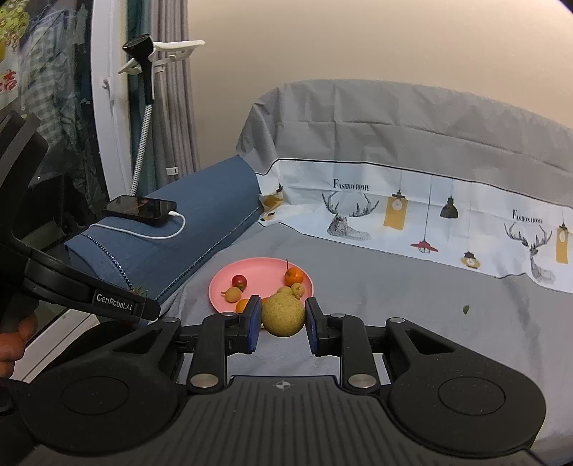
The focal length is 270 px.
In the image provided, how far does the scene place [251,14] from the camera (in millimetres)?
814

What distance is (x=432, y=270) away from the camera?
57.1cm

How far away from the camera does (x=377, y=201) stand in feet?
2.52

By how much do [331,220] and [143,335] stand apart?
2.411ft

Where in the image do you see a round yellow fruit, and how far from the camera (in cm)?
(282, 314), 12.7 cm

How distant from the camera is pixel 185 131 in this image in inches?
43.18

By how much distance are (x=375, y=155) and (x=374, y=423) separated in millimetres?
797

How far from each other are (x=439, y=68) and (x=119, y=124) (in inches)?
52.24

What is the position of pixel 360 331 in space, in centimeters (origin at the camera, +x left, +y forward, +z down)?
(-2.6, 8.4, 3.1)

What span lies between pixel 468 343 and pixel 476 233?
1.361 feet

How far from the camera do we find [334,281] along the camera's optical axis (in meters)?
0.56

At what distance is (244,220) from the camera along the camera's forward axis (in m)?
0.75

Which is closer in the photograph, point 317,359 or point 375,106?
point 317,359

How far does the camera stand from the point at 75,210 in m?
1.66

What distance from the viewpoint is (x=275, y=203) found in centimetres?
85.2

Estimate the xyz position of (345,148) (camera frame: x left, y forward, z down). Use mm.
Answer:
(-185, 772, -282)

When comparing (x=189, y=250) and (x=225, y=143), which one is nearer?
(x=189, y=250)

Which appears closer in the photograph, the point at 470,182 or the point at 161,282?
the point at 161,282
